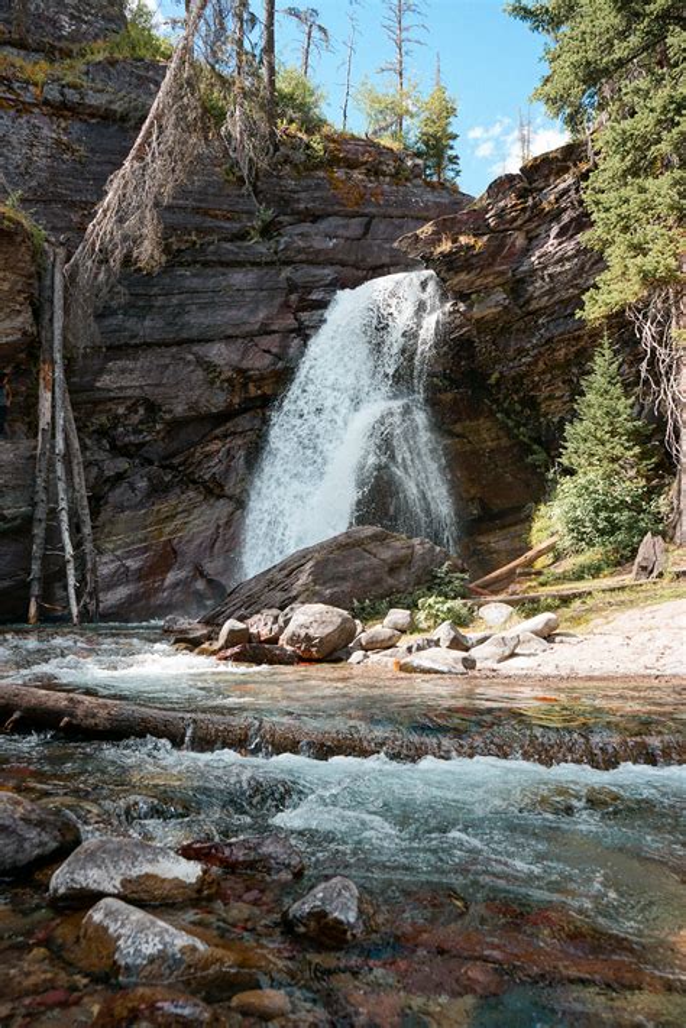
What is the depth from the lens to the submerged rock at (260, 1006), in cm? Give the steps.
Edge pixels: (229, 1004), (290, 1004)
Real size parallel to the image plane ≈ 20.2 cm
Size in the image = 290 - 229 = 61 px
Focal length ≈ 670 px
Depth = focal length × real size / size in the image = 670 × 20.2 / 61 = 221.9 cm
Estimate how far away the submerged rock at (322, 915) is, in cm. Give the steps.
Edge pixels: (284, 914), (361, 914)
Real size parallel to the image plane ≈ 31.2 cm
Size in the image = 361 - 284 = 77 px
Depth = focal length × real size / size in the image = 670 × 31.2 / 77 = 271.5 cm
